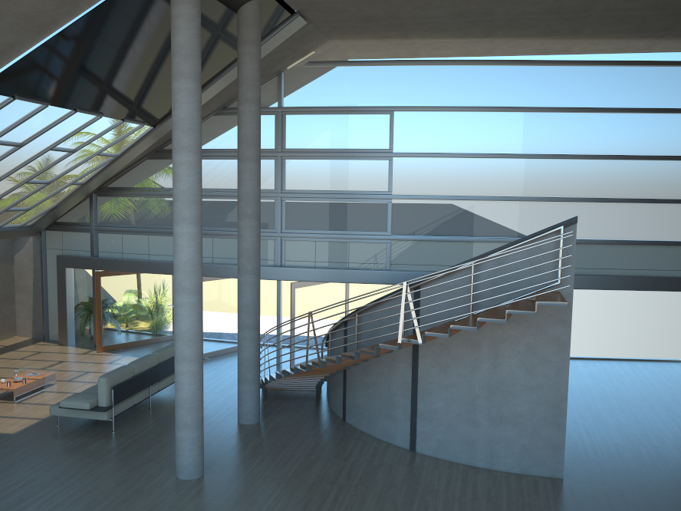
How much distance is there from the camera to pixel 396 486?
9066 millimetres

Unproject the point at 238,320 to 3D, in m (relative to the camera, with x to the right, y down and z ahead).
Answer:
(-1.70, 1.08, 11.35)

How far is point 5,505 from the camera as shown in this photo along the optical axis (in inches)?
328

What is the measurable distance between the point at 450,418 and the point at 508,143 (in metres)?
6.82

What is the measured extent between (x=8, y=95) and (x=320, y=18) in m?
5.60

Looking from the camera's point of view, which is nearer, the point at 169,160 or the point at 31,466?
the point at 31,466

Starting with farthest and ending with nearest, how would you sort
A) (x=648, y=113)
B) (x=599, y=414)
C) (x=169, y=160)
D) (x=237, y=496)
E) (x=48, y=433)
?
(x=169, y=160)
(x=648, y=113)
(x=599, y=414)
(x=48, y=433)
(x=237, y=496)

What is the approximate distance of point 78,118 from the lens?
471 inches

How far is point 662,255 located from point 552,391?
671 centimetres

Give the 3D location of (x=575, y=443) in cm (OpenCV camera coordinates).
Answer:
(375, 299, 1079)

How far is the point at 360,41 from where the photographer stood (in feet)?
47.7

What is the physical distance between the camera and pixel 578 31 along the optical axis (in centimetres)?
1332

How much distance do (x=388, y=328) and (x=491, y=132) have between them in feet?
19.3

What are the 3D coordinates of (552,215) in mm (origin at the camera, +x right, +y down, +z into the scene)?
(4518, -840, 14500)

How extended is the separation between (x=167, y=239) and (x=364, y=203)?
4798mm

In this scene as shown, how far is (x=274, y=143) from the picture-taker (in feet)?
49.4

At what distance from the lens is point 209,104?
48.3 ft

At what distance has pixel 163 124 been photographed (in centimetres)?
1416

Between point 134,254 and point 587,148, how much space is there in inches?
416

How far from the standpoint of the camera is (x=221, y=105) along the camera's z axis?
15.2 metres

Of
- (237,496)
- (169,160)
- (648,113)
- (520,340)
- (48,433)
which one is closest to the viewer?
(237,496)

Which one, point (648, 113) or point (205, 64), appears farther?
point (648, 113)

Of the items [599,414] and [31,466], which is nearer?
[31,466]
